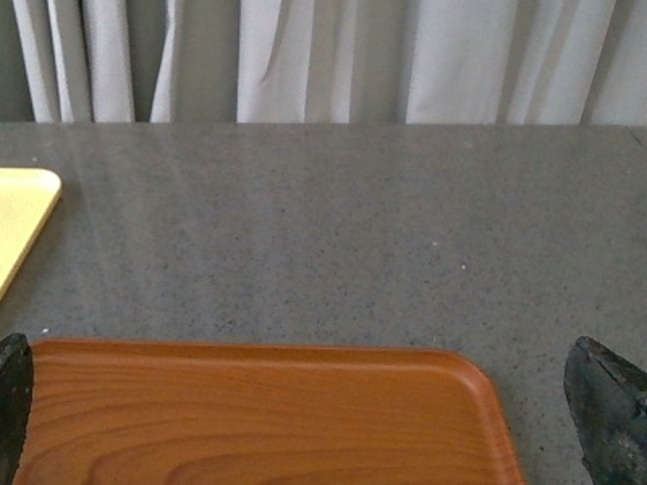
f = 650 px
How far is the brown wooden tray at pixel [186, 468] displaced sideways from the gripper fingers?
Left by 41mm.
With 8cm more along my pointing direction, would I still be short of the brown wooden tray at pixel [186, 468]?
Yes.
